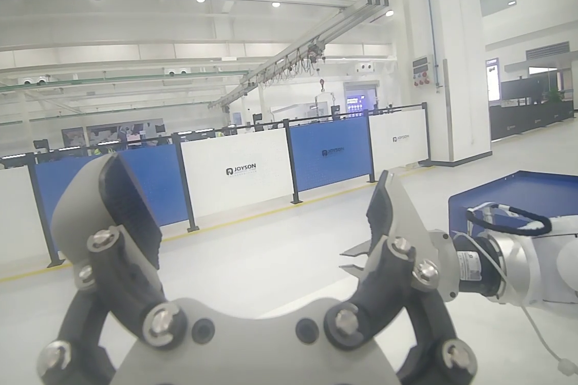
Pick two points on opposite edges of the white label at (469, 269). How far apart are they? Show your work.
True size: about 3.1 cm
Opposite edges: (468, 251), (471, 281)
Size in pixels = sqrt((471 - 468)^2 + (281 - 251)^2) = 30 px
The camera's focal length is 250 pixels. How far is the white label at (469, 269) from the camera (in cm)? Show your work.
Depth = focal length * true size / size in pixels = 250 * 3.1 / 30 = 25.8 cm
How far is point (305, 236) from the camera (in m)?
2.457
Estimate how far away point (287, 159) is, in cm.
345.5
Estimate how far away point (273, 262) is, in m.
2.073
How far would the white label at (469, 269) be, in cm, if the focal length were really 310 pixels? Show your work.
Depth = focal length * true size / size in pixels = 310 * 3.1 / 30 = 32.0 cm
